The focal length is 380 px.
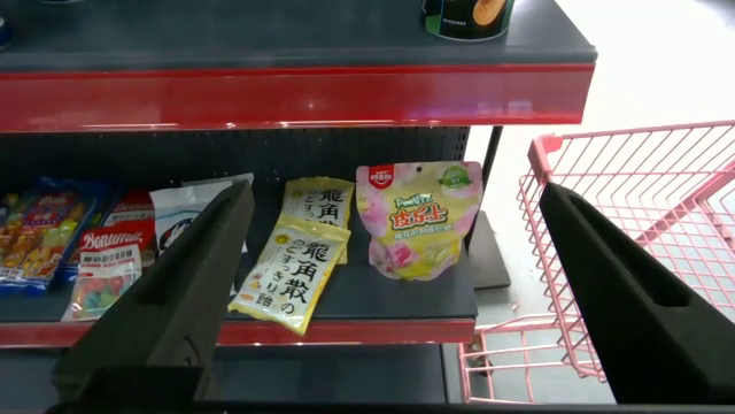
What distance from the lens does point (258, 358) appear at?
0.926 metres

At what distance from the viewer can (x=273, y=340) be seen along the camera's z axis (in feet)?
1.901

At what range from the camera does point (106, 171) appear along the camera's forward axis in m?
0.738

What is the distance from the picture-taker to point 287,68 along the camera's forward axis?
251 millimetres

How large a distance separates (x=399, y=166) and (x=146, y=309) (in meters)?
0.455

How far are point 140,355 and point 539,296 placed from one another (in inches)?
48.03

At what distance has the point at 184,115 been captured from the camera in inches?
10.35

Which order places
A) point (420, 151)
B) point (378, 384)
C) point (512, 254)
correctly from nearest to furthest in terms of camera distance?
point (420, 151) → point (378, 384) → point (512, 254)

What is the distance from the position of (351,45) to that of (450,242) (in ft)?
1.223

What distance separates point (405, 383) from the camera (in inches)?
34.48

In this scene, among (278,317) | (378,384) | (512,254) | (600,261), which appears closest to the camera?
(600,261)

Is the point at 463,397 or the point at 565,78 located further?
the point at 463,397

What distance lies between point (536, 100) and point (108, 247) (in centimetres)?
66.2

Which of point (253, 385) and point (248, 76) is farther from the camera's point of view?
point (253, 385)

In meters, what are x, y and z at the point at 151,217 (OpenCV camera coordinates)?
(-0.374, 0.019, 0.662)

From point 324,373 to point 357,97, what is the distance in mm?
801

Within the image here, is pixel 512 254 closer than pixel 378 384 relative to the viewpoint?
No

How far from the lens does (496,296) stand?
113.0 cm

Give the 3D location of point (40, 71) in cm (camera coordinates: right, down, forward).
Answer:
(-22.1, -9.3, 25.8)

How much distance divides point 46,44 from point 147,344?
1.064ft

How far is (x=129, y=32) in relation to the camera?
0.949ft

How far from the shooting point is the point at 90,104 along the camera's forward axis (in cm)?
26.2

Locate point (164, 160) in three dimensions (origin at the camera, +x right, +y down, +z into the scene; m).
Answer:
(-0.378, -0.089, 0.714)
